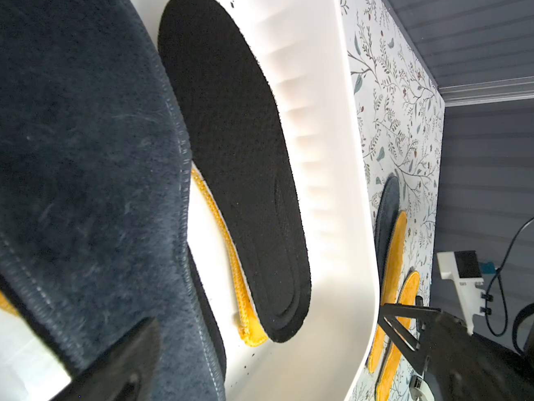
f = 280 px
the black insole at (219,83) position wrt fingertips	46 mm to the left, then 58 mm up, then 114 mm forward
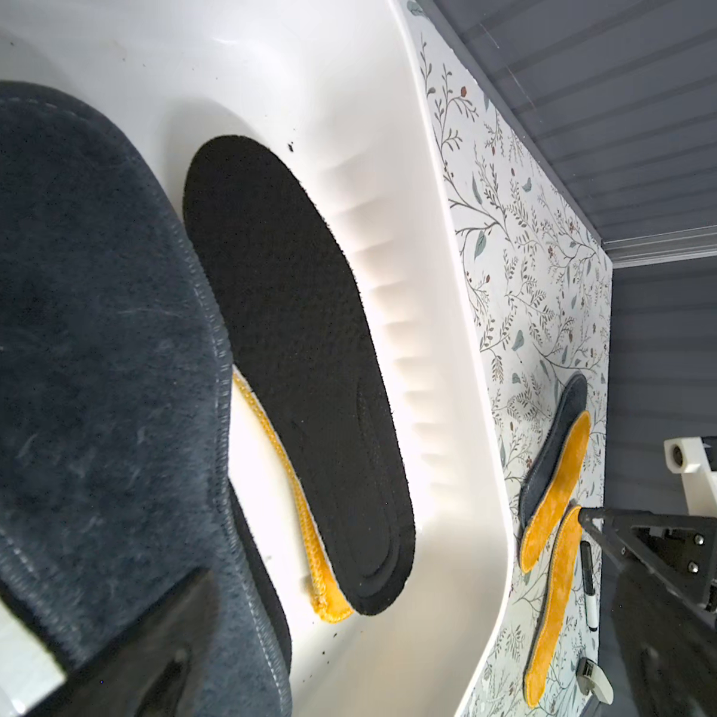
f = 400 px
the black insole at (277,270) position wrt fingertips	63 mm to the left, then 38 mm up, then 121 mm forward
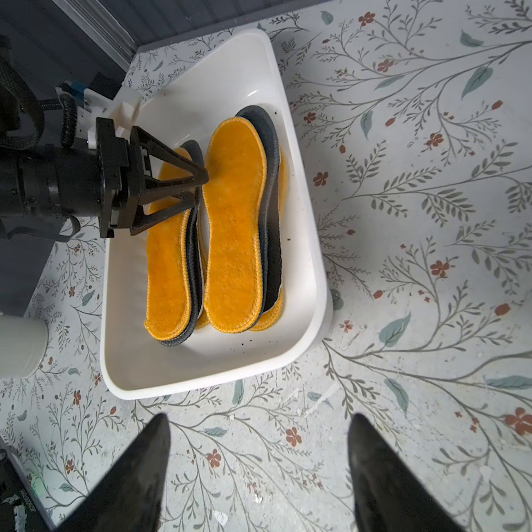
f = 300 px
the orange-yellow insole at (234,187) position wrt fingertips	31 mm to the left, then 11 mm up, then 255 mm forward
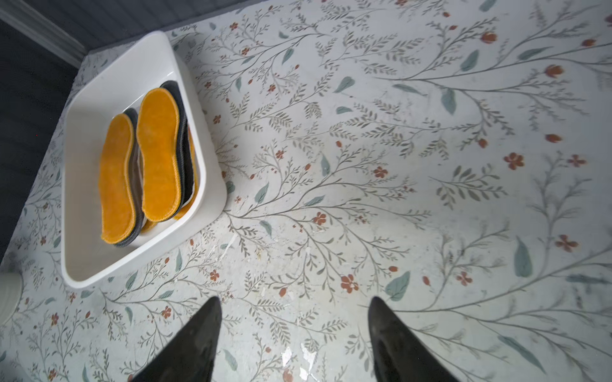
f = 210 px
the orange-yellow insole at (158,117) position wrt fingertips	234 mm to the left, then 26 mm up, then 305 mm forward
